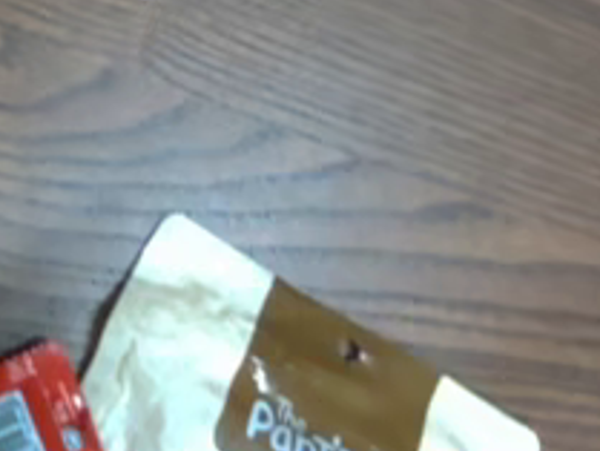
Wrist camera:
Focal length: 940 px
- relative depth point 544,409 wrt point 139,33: 5.0 cm
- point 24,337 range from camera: 29.2 cm
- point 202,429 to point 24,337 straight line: 6.3 cm
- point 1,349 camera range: 28.9 cm
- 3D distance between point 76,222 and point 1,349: 4.7 cm
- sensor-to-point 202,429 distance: 28.8 cm
